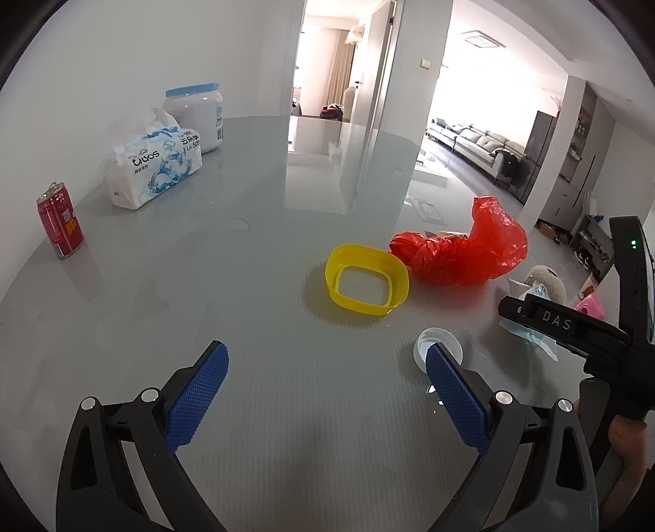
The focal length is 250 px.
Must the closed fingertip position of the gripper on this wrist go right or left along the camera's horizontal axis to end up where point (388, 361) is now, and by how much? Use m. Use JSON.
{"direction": "right", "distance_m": 0.045}

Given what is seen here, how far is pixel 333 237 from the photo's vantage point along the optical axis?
0.921ft

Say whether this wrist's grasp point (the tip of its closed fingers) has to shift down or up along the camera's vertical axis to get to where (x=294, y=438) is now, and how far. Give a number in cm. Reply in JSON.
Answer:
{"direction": "down", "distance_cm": 6.5}

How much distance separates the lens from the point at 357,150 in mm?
584

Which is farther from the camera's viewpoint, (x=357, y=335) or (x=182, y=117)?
(x=182, y=117)

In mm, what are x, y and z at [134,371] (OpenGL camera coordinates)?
(-140, -71, -132)

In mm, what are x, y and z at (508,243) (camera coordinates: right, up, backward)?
(170, 28, -191)

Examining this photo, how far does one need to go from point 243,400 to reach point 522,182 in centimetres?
480.1

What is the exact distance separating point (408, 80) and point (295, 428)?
2.37 m

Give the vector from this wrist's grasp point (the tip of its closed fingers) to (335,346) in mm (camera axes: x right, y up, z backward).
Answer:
(6, -19, -50)

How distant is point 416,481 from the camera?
0.362ft

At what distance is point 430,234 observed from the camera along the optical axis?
32.2 centimetres

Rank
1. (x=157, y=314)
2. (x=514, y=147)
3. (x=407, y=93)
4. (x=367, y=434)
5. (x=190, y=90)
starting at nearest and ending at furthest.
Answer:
(x=367, y=434) → (x=157, y=314) → (x=190, y=90) → (x=407, y=93) → (x=514, y=147)

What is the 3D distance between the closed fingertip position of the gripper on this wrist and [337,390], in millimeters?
50

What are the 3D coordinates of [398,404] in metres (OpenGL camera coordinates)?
(0.049, -0.090, -0.151)

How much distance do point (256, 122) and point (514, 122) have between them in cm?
526.2

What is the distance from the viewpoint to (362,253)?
0.24m

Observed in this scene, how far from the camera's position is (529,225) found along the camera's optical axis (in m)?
2.56

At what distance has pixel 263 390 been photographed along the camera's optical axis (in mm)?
147

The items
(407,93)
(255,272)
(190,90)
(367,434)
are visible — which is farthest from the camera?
(407,93)

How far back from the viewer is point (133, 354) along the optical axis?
0.14 m

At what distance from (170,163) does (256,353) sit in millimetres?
320

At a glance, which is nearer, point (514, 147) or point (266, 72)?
point (266, 72)

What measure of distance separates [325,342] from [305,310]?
33mm

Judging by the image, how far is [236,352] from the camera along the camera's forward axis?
16.4cm

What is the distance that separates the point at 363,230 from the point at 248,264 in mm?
146

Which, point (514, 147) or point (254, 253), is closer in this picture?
point (254, 253)
